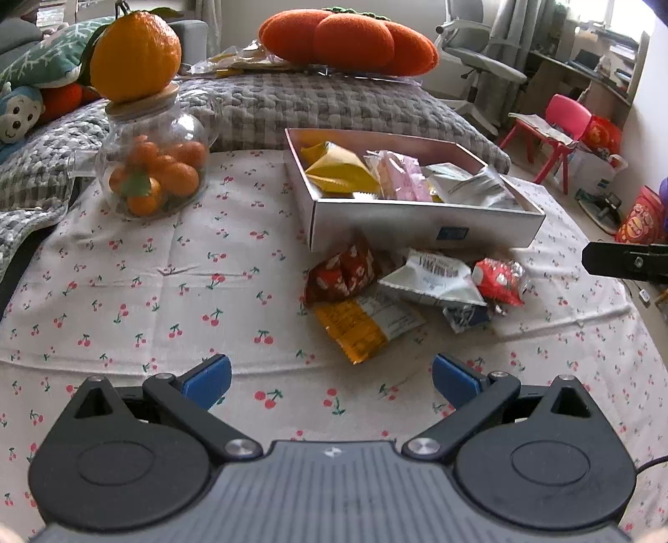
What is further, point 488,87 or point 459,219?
point 488,87

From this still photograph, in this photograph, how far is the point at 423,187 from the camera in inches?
10.11

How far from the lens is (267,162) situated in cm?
36.5

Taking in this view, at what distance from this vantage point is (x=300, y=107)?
0.382 metres

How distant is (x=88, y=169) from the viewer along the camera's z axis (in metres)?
0.226

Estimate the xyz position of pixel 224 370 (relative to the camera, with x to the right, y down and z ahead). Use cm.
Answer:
(-4.5, 3.7, 12.3)

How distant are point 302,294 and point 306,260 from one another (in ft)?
0.119

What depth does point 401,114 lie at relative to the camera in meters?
0.409

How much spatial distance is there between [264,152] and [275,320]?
25.6 cm

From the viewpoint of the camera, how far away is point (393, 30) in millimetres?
414

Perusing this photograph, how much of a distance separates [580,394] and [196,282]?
0.838 ft

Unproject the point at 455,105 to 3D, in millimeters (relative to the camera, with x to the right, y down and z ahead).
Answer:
(778, -1112, 1599)

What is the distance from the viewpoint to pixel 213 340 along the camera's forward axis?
20.7 centimetres

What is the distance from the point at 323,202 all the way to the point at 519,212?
19.3 cm

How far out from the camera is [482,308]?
0.225m

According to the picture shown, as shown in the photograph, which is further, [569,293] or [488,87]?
[488,87]

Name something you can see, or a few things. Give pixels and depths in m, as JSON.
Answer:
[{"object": "small shiny red packet", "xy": [499, 280], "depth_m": 0.217}, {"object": "shallow rectangular cardboard box", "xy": [422, 226], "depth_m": 0.242}, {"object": "desk", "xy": [167, 293], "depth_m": 0.229}, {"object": "red-brown crumpled packet", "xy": [345, 272], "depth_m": 0.230}, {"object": "white foil pack", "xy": [434, 278], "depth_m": 0.220}, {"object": "flat orange-and-white sachet", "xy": [361, 326], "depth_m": 0.213}]

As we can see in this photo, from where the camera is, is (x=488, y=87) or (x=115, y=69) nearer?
(x=115, y=69)
